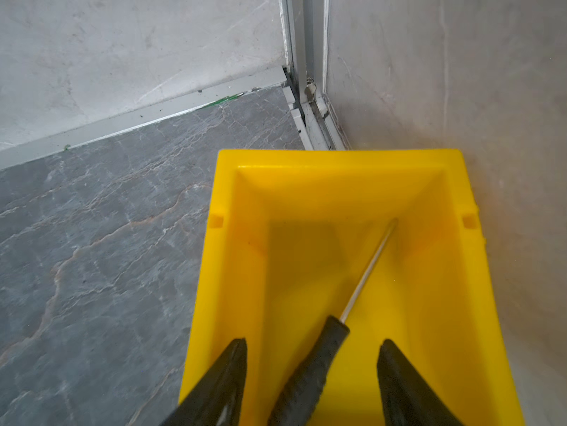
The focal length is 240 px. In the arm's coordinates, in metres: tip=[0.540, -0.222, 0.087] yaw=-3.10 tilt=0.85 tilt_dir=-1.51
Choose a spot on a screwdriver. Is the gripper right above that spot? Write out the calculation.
Screwdriver: at (303, 389)
Where the gripper would land: (313, 336)
Error right in the image ≈ -0.006 m
Error up in the image ≈ -0.026 m
Image right, in the arm's axes = (cos(yaw), sin(yaw)) = (cos(-3.10), sin(-3.10)) = (-0.999, -0.042)
Image up, in the arm's axes = (-sin(yaw), cos(yaw)) = (0.042, -0.999)
Move = error right × image right + error up × image up = -0.006 × (-0.999, -0.042) + (-0.026) × (0.042, -0.999) = (0.005, 0.026) m
Goal = tip + move = (0.540, -0.222) + (0.005, 0.026) = (0.545, -0.196) m
Length of the move = √(0.005² + 0.026²) = 0.026 m
Lined up (within 0.02 m)? 0.026 ≥ 0.02, so no
